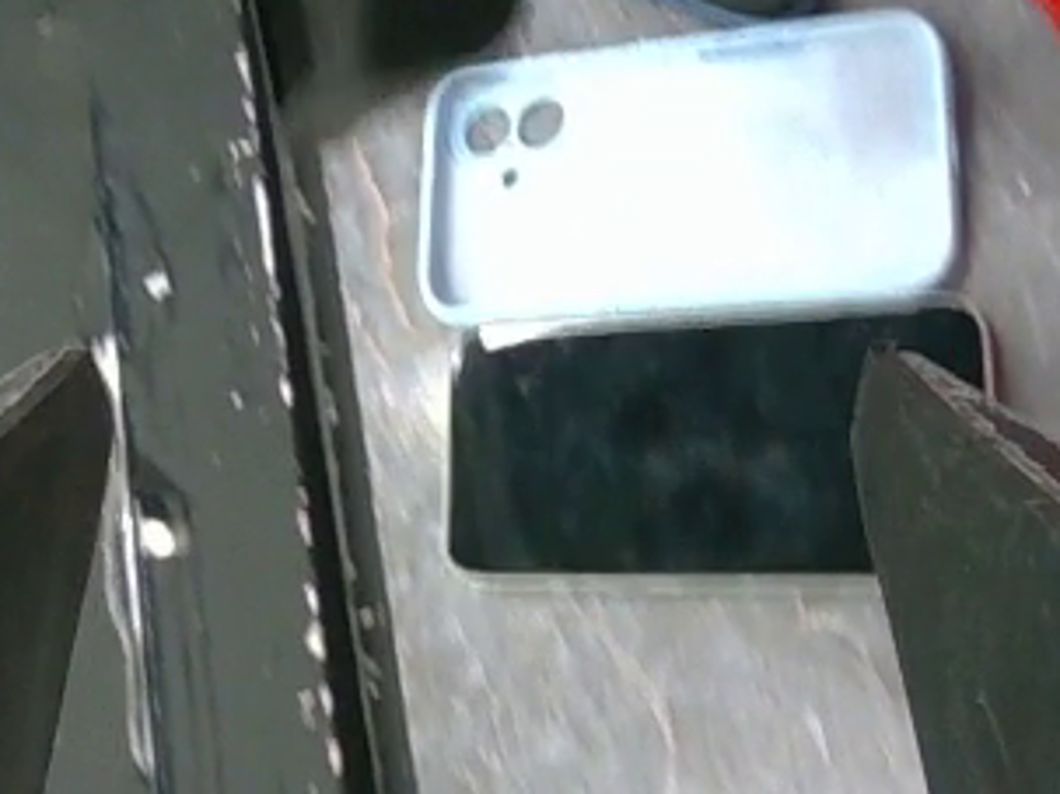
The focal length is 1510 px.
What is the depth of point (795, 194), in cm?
40.2
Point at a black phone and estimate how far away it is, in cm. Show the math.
Position in the image: (655, 459)
Endpoints: (709, 328), (728, 572)
Apparent size = √((728 - 709)² + (572 - 328)²) = 245 px
Actual size ≈ 6.3 cm
Depth = focal length × actual size / apparent size = 1510 × 6.3 / 245 = 38.8 cm
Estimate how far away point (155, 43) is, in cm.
52.0
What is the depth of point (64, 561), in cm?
13.3
